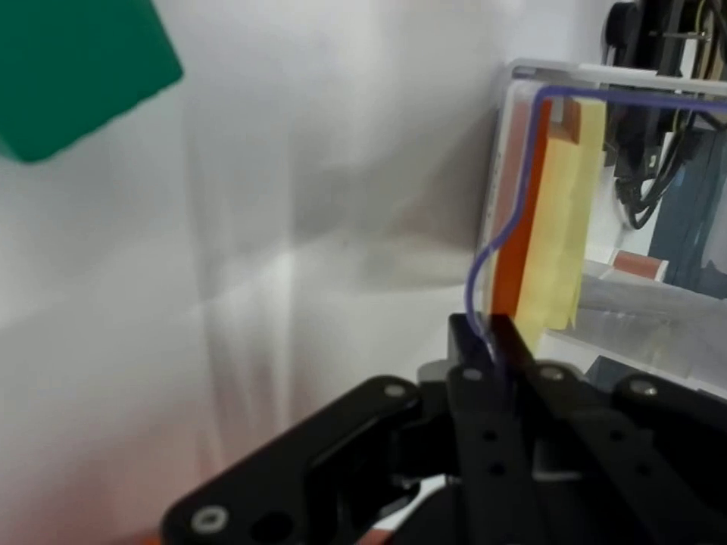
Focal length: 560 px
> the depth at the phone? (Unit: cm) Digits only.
phone not found
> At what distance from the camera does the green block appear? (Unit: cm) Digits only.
8
